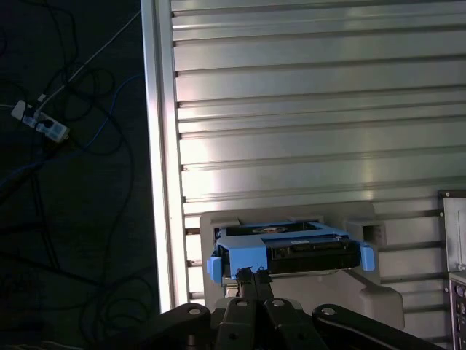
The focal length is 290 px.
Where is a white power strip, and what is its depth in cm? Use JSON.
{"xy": [52, 129], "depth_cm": 114.4}
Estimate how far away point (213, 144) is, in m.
0.360
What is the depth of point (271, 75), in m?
0.365
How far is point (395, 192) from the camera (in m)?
0.363
